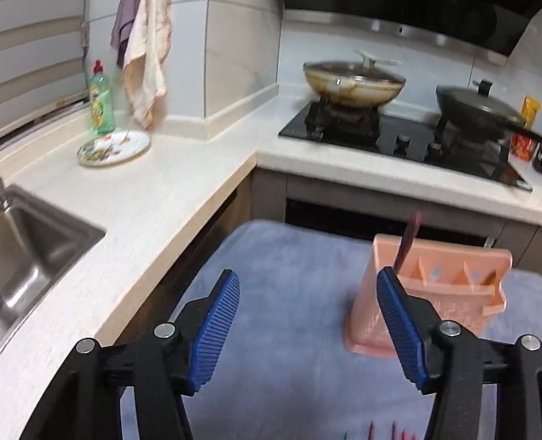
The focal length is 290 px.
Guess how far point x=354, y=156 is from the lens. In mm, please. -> 673
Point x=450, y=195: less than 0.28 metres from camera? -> no
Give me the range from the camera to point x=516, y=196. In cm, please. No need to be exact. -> 56
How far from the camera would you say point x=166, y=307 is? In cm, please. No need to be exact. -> 43
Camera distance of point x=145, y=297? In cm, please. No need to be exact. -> 37
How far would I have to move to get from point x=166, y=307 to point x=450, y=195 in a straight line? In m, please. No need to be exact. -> 0.63
